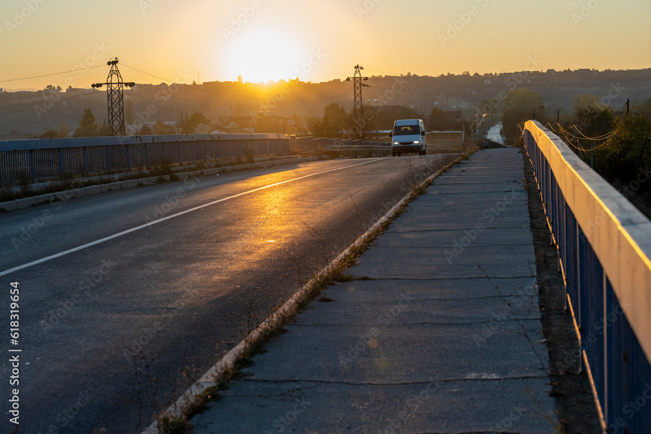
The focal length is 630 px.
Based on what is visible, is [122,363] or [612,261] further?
[122,363]

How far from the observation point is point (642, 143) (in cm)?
3638

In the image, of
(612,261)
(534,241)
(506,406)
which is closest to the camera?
(612,261)

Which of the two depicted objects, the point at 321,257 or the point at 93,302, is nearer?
the point at 93,302

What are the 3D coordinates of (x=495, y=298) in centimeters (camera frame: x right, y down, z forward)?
(158, 76, 583)

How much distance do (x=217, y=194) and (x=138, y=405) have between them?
1263 centimetres

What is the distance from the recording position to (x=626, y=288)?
2.23 metres

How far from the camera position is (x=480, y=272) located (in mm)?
6891

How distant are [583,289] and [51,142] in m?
18.4

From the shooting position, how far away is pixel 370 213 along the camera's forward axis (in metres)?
12.8

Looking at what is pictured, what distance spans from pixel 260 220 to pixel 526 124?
1673 centimetres

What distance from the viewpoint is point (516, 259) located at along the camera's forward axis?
23.9ft

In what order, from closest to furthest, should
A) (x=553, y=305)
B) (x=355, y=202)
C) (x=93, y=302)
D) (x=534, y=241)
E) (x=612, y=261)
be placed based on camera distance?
(x=612, y=261) < (x=553, y=305) < (x=93, y=302) < (x=534, y=241) < (x=355, y=202)

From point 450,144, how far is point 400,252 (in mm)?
62848

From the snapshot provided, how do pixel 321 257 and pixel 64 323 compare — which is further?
pixel 321 257

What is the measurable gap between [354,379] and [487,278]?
2.87 meters

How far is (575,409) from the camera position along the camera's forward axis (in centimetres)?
352

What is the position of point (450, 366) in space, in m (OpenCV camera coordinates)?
(0.86, 1.03, 4.34)

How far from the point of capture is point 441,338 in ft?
16.2

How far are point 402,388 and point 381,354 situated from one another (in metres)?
0.63

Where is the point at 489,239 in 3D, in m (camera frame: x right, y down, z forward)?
(2.24, 0.31, 8.60)

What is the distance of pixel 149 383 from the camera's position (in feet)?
15.1

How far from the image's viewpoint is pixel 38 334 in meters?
5.70
